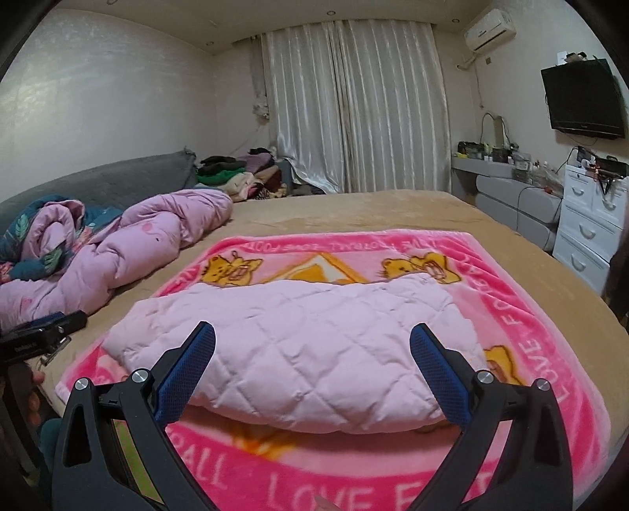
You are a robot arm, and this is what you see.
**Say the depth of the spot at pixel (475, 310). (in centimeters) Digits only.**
41.1

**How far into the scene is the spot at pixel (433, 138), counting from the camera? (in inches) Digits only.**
93.7

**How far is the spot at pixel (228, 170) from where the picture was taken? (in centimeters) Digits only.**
201.6

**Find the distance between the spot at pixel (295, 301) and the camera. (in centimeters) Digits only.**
38.0

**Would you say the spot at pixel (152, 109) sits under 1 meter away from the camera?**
no

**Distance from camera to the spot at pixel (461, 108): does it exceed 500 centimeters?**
no

